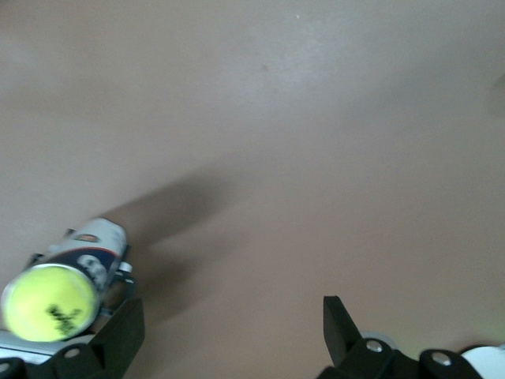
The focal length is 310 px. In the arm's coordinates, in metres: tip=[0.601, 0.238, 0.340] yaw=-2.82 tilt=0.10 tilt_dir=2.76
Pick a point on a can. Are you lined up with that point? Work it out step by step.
Can: pixel (99, 245)
Where the gripper would land: (228, 189)
Offset right in the image ≈ -0.162 m
Offset up in the image ≈ -0.042 m
Image right, in the arm's axes = (cos(yaw), sin(yaw)) = (cos(-2.82), sin(-2.82)) = (-0.949, -0.316)
Image up, in the arm's axes = (-sin(yaw), cos(yaw)) = (0.316, -0.949)
Move = offset right · image right + offset up · image up = -0.162 · (-0.949, -0.316) + (-0.042) · (0.316, -0.949) = (0.140, 0.091) m
Target = tip + move = (0.601, 0.238) + (0.140, 0.091) = (0.741, 0.329) m
Distance to move = √(0.140² + 0.091²) = 0.167 m
Lined up (within 0.02 m)? 0.167 ≥ 0.02, so no
